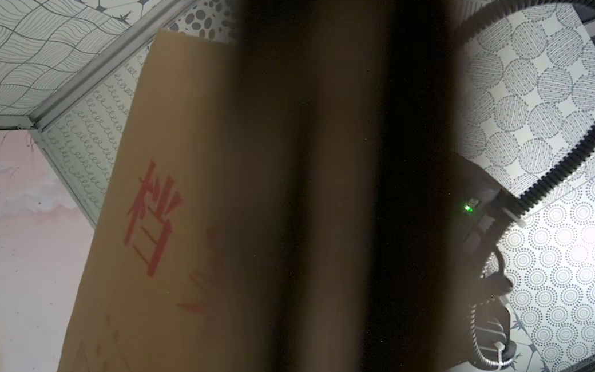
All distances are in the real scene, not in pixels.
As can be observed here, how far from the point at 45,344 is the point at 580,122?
3.062ft

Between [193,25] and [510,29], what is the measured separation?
0.585 m

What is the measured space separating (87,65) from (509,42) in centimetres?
79.0

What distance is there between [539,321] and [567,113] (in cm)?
38.3

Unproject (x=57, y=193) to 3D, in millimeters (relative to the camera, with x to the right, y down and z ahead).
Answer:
(-441, 13, 700)

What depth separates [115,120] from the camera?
2.614ft

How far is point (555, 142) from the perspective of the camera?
715 mm

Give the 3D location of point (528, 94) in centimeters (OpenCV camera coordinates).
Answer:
(41.6, -15.5, 70.7)

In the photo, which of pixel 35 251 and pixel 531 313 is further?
pixel 531 313

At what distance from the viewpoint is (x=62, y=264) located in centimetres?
62.4

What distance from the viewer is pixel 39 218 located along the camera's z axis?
63.6 centimetres

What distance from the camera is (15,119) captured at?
0.732 metres

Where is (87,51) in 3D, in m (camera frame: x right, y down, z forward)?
(-0.389, -0.231, 0.709)

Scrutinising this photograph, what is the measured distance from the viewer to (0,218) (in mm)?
571

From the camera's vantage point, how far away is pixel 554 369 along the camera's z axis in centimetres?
79.0

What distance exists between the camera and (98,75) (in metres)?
0.769

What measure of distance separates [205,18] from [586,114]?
72.5 cm

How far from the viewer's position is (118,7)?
0.659 metres

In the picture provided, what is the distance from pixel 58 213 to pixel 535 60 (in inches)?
34.90
